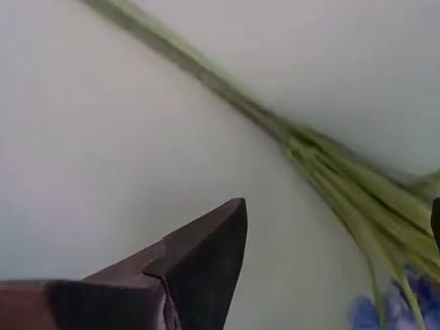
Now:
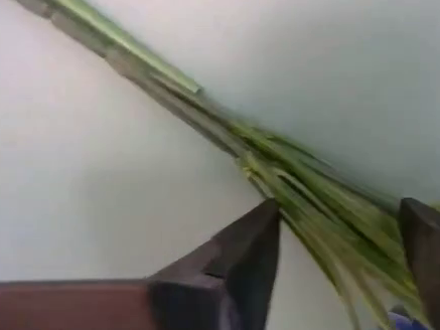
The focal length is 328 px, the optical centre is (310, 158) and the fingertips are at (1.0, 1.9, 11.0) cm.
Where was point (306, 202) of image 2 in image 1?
[332, 172]
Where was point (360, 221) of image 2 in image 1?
[375, 188]
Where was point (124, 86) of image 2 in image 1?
[208, 96]
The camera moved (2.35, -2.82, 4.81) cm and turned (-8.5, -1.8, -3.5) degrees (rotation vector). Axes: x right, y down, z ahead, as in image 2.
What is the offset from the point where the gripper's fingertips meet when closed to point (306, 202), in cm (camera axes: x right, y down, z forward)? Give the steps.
Same point in image 1: (332, 172)
Lens distortion: small
Corrected for the turn = (332, 172) rotated by (8.5, 1.8, 3.5) degrees = (343, 125)
Shift in y = 125 - 202 = -77 px
Pixels from centre = 125 - 158 = -33 px
Depth = (focal length * move down - pixels from centre * move ahead) / shift = (328 * (-2.82) - (-33) * 4.81) / (-77) = (-924.96 - (-158.73)) / (-77) = -766.23 / (-77) = 10.0 cm
Right of the camera = (x - centre x) * depth / focal length = (306 - 310) * 10.0 / 328 = -0.1 cm
Down from the camera = (y - centre y) * depth / focal length = (202 - 158) * 10.0 / 328 = 1.3 cm
From the fingertips = (right, down, depth) - fingertips = (-0.1, 1.3, 10.0) - (1.0, 1.9, 11.0) = (-1.1, -0.6, -1.0) cm
Is that point where the fingertips would close? yes
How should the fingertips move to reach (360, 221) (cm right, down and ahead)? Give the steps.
Same point in image 1: (375, 188)
Lens distortion: small
Corrected for the turn = (375, 188) rotated by (8.5, 1.8, 3.5) degrees = (385, 144)
Shift in y = 144 - 221 = -77 px
Pixels from centre = 144 - 158 = -14 px
Depth = (focal length * move down - pixels from centre * move ahead) / shift = (328 * (-2.82) - (-14) * 4.81) / (-77) = (-924.96 - (-67.34)) / (-77) = -857.62 / (-77) = 11.1 cm
Right of the camera = (x - centre x) * depth / focal length = (360 - 310) * 11.1 / 328 = 1.7 cm
Down from the camera = (y - centre y) * depth / focal length = (221 - 158) * 11.1 / 328 = 2.1 cm
From the fingertips = (right, down, depth) - fingertips = (1.7, 2.1, 11.1) - (1.0, 1.9, 11.0) = (0.7, 0.2, 0.1) cm
Is that point where the fingertips would close? yes
